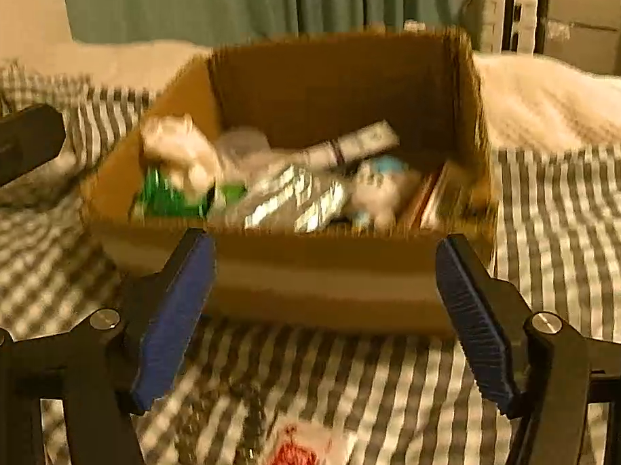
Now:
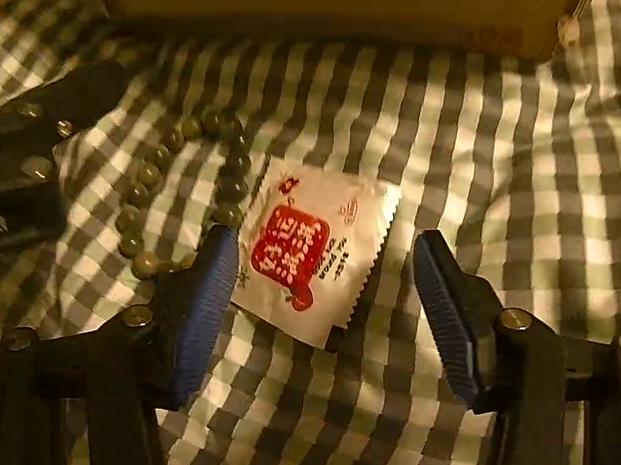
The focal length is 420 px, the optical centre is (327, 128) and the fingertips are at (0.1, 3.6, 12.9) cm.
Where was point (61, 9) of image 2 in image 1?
[114, 284]
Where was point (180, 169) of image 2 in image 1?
[218, 415]
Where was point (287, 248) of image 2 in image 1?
[292, 464]
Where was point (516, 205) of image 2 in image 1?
[427, 439]
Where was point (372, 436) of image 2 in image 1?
out of view
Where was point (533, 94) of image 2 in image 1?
[448, 367]
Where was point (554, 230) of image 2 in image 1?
[447, 453]
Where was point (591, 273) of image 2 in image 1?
out of view
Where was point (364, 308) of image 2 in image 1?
out of view
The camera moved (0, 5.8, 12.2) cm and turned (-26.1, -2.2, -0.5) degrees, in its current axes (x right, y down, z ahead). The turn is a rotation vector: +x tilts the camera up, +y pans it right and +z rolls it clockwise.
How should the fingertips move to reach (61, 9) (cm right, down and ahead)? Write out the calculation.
In image 1: (114, 284)
Lens distortion: too large to triangulate
Depth by eye ≈ 22.1 cm
Right of the camera ≈ -17.0 cm
Down from the camera ≈ -7.7 cm
Offset = (right, down, depth) - fingertips = (-17.0, -7.7, 22.1) - (0.1, 3.6, 12.9) = (-17.1, -11.3, 9.2) cm
If I closed now, would that point be between the fingertips? no
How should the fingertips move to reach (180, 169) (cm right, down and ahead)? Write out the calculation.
In image 1: (218, 415)
Lens distortion: too large to triangulate
Depth by eye ≈ 18.8 cm
Right of the camera ≈ -6.9 cm
Down from the camera ≈ 1.9 cm
Offset = (right, down, depth) - fingertips = (-6.9, 1.9, 18.8) - (0.1, 3.6, 12.9) = (-7.0, -1.7, 5.9) cm
If I closed now, would that point be between the fingertips? no
